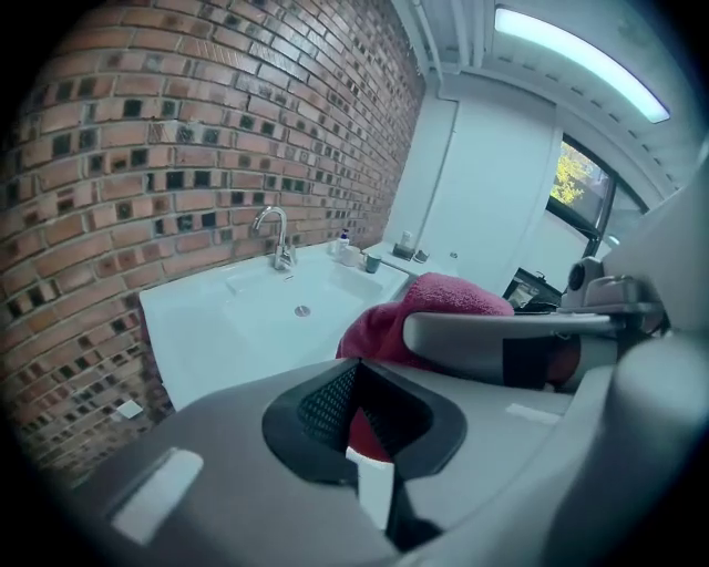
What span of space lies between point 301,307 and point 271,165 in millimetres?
510

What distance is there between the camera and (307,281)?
0.68 m

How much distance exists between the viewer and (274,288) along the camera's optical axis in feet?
1.89

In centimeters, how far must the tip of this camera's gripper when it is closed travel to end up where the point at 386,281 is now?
73.0

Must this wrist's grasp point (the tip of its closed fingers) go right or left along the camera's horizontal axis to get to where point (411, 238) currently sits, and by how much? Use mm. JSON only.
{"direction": "right", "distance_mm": 510}

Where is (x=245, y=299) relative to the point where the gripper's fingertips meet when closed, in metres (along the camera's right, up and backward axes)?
(-0.369, -0.008, -0.378)

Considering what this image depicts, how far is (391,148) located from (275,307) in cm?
131.3

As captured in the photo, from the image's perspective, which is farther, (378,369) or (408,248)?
(408,248)

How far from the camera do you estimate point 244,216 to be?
0.49m

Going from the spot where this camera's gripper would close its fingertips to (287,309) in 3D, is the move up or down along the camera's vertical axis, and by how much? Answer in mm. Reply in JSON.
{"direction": "down", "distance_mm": 42}

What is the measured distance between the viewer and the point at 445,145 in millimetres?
1128

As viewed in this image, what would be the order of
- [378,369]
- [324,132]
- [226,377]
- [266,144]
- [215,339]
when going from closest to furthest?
[378,369], [226,377], [215,339], [266,144], [324,132]

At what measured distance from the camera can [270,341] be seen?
0.41 metres

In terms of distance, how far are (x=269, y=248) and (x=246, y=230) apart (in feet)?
0.45

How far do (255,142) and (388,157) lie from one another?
1008mm

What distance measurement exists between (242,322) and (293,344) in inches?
6.57

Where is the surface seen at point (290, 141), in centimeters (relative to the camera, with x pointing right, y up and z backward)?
(-23.6, 50.6, -47.9)

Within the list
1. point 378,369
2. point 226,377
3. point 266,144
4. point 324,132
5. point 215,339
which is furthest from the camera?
point 324,132

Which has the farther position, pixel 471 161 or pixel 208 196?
pixel 471 161

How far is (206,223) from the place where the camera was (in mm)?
393

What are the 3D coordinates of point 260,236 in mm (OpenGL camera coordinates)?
(-370, 173, -589)

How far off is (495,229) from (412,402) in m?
1.69

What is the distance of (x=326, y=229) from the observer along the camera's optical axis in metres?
0.91

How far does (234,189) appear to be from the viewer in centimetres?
41.8

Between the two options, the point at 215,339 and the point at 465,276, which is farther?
the point at 465,276

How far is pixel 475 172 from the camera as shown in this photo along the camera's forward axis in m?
1.09

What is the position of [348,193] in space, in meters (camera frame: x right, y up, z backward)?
(-0.044, 0.515, -0.916)
